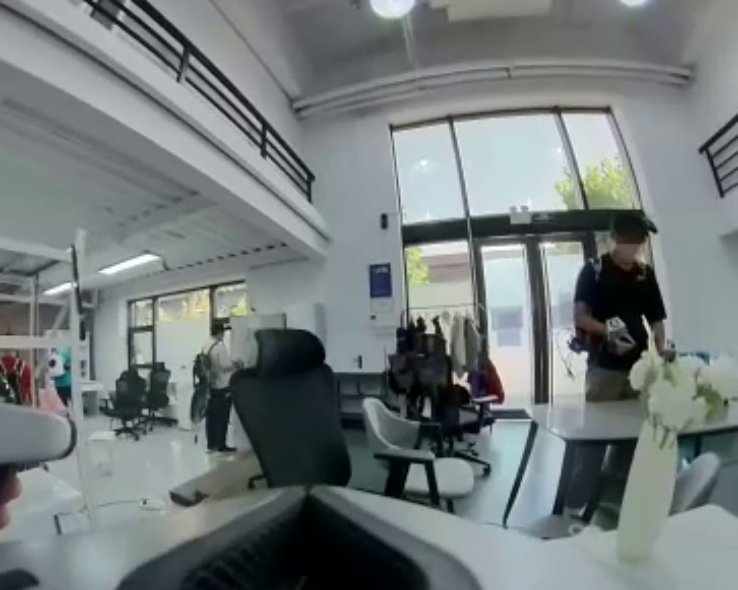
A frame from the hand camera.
Query: Could you estimate how far the point at [45, 316] is from the camera (cm)? Digits only.
Result: 416
Query: what is distance of the point at [322, 151] to the camera
(in cm) Digits only.
Result: 475
Query: Figure out whether the point at [222, 312] or the point at [244, 125] is nearer the camera.
Result: point at [244, 125]
